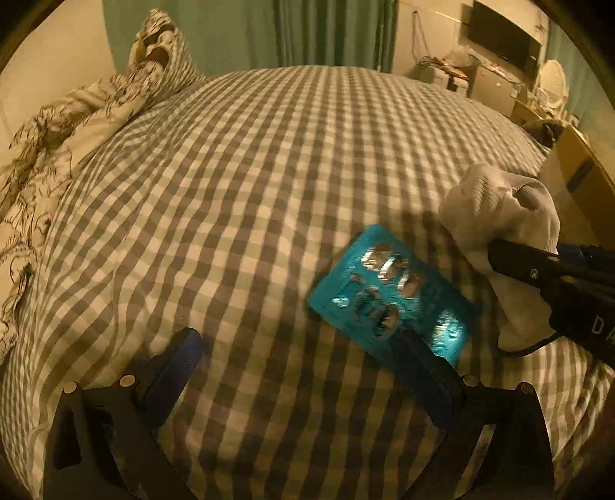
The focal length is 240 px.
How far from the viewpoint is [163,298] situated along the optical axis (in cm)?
11.3

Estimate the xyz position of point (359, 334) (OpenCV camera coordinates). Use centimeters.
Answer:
(3.2, 3.8, 11.9)

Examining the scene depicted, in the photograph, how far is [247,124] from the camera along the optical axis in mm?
206

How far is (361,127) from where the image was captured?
0.206 metres

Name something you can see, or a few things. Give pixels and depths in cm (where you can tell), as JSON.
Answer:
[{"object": "rumpled patterned duvet", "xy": [57, 134]}, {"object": "TV", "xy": [504, 30]}, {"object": "teal blister pack", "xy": [391, 296], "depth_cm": 12.5}, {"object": "pillow", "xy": [161, 65]}]

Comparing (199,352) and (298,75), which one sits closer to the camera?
(199,352)

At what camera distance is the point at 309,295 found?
13.3cm

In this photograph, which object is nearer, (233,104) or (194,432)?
(194,432)

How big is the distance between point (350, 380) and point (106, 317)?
141 millimetres

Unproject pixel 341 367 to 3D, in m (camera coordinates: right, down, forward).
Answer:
(0.022, 0.054, 0.114)

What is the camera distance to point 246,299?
11.9cm

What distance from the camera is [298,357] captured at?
111 millimetres

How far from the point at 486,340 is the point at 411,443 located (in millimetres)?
80

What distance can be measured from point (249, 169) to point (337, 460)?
0.658 ft

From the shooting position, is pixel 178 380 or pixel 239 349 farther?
pixel 239 349

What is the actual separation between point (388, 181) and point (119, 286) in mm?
199

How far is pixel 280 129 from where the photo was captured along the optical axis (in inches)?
7.99

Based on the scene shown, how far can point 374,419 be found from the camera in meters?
0.099
